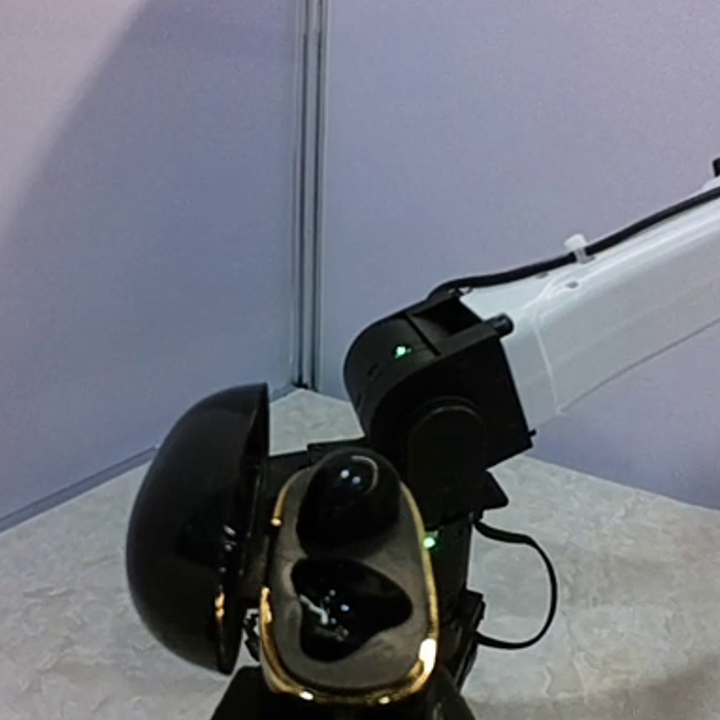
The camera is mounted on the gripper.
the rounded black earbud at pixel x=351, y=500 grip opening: 0.6 in
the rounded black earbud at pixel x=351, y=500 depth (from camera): 3.6 in
